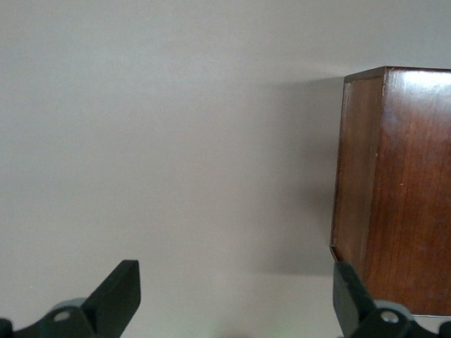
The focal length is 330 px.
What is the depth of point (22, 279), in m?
0.70
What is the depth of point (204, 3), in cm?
60.3
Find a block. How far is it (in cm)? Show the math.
Pixel: (429, 222)
Edge pixels: (426, 313), (439, 70)
Span in the image = sqrt((439 - 426)^2 + (313 - 70)^2) = 243 px
True span: about 33.7 cm
Depth = focal length * true span / span in the image = 330 * 33.7 / 243 = 45.8 cm
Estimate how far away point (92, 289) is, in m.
0.70
